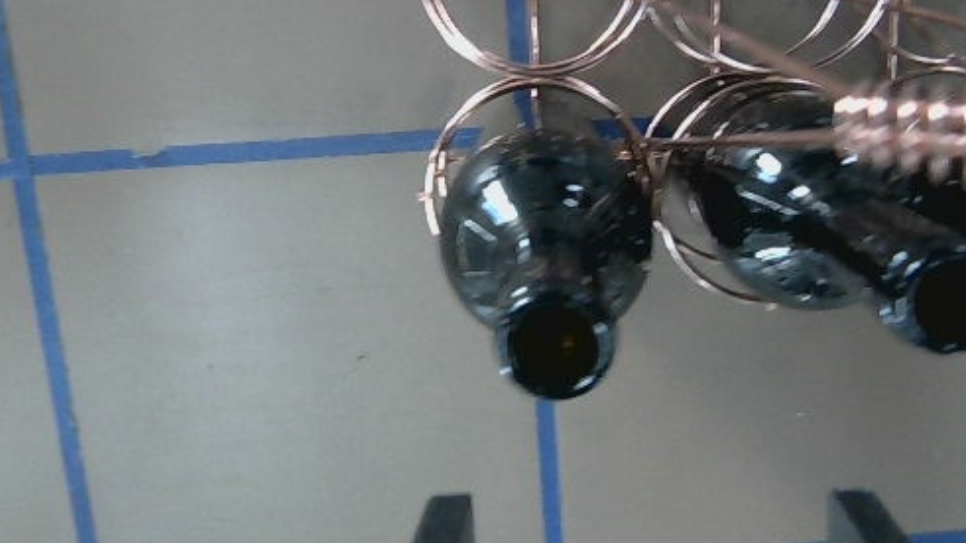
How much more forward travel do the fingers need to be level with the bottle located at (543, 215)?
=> Roughly 121mm.
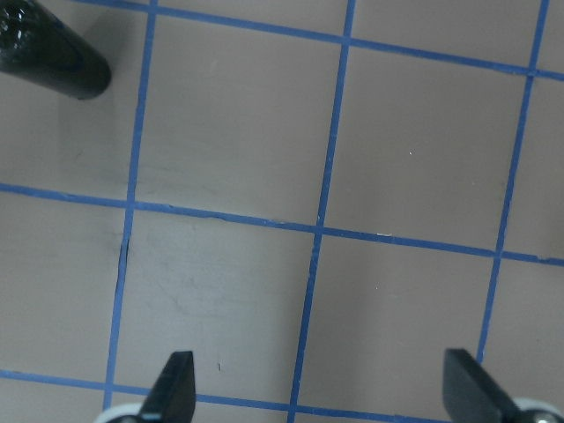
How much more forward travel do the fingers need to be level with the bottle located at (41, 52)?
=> Roughly 219mm.
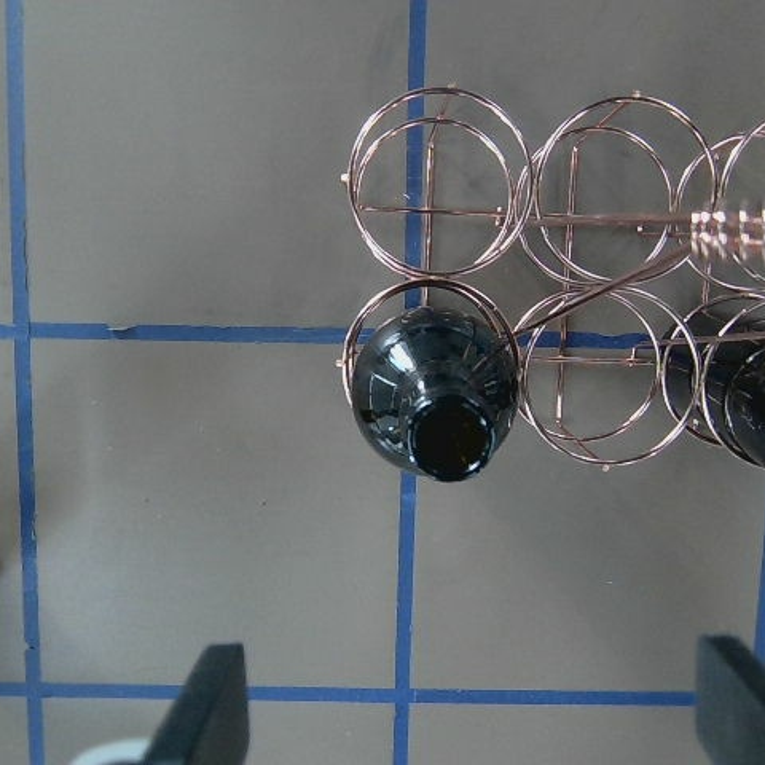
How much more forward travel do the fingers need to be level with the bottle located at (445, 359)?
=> Roughly 136mm.
